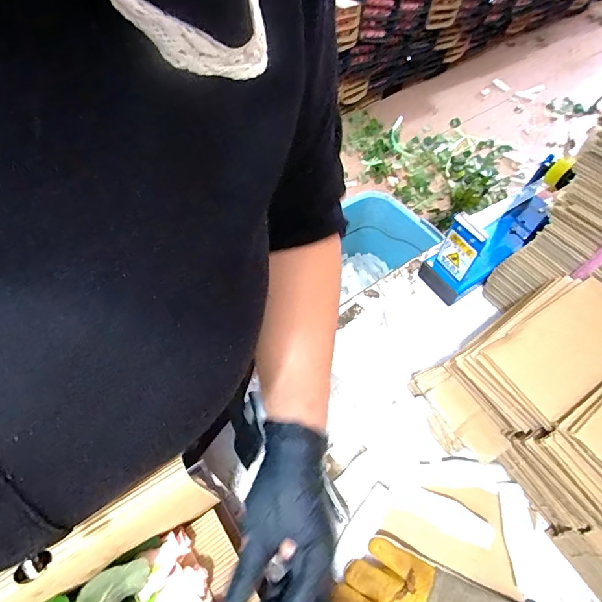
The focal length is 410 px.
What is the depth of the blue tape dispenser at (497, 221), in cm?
49.0
